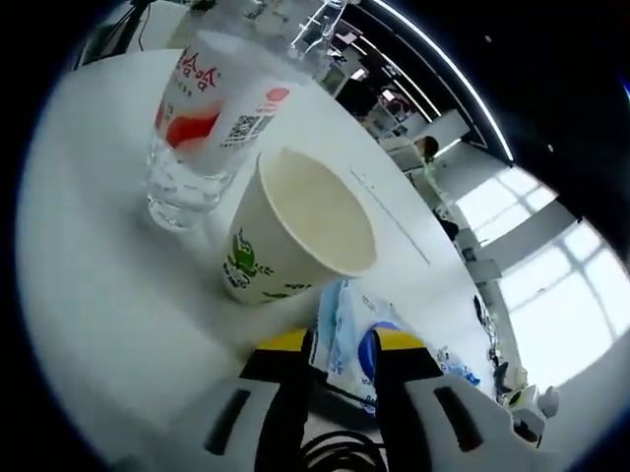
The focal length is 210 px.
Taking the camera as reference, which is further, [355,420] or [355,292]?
[355,292]

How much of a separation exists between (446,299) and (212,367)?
20.24 inches

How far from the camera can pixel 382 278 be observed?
272 millimetres

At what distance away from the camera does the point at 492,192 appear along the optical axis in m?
3.209

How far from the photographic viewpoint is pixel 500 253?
2.286 m

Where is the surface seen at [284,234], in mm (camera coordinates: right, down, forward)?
(-17, -3, 70)

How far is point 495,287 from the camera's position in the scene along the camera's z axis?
6.634ft

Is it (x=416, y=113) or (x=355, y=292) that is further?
(x=416, y=113)

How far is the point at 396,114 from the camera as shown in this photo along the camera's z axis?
4.920 metres

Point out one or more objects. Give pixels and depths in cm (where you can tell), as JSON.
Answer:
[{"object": "clear water bottle", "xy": [203, 128]}, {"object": "cream paper cup", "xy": [295, 242], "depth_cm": 7.1}, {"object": "white table", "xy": [89, 284]}]

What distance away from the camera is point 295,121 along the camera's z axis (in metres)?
0.341

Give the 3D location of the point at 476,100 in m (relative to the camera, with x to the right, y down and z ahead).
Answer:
(2.620, -2.644, 2.500)

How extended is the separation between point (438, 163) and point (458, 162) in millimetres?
833

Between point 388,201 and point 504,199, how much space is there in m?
3.900

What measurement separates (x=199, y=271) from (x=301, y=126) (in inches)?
13.20

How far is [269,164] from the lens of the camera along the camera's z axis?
8.9 cm

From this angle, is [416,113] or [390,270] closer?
[390,270]

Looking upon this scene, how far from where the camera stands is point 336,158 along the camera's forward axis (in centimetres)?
37.5
